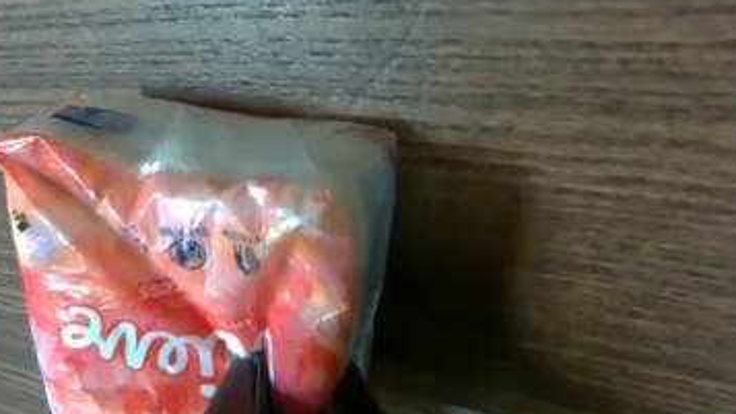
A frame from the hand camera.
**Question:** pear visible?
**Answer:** no

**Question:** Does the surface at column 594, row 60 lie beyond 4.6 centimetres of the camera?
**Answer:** yes

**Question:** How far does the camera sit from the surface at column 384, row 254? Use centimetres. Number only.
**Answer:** 9.1

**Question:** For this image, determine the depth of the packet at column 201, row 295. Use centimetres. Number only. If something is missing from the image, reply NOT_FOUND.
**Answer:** 9.1

